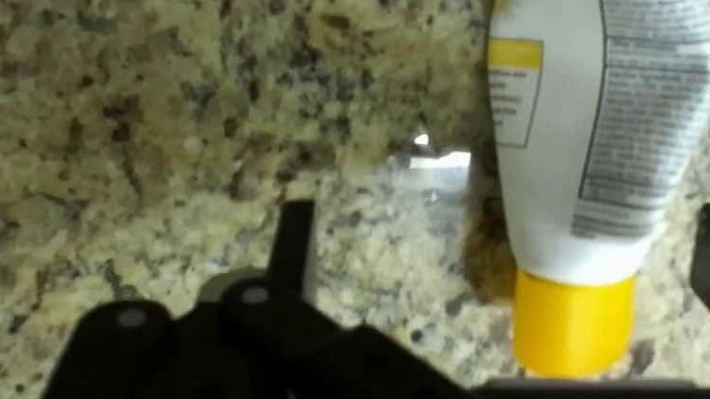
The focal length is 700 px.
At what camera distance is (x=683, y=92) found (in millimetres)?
171

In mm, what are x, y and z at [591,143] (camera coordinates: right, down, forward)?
(62, -15, 181)

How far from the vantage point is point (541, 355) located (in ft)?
0.658

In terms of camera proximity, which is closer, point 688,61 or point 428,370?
point 428,370

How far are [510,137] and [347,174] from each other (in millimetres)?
47

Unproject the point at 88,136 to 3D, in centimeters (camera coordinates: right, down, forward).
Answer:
(-7.2, -1.7, 19.1)

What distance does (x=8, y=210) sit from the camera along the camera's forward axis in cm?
19.5

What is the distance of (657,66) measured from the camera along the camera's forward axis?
171 millimetres

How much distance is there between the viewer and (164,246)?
203mm

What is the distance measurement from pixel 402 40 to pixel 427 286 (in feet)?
0.246

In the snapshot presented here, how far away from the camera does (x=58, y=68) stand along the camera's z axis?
0.606 ft

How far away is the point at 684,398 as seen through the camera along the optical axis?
96 mm

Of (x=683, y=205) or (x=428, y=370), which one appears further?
(x=683, y=205)

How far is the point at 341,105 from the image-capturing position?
0.641 ft

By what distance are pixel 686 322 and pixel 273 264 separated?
16.1cm

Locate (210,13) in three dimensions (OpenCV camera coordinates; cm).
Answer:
(-3.8, -4.9, 18.4)

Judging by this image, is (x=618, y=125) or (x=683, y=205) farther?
(x=683, y=205)

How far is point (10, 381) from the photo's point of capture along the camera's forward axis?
0.210m

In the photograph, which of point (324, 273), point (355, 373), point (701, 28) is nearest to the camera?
point (355, 373)

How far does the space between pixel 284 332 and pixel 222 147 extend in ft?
0.322

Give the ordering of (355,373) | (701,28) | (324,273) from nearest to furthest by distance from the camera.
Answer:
(355,373) → (701,28) → (324,273)

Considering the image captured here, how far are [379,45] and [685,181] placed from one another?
4.14 inches

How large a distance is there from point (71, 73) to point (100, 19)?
1.7 cm
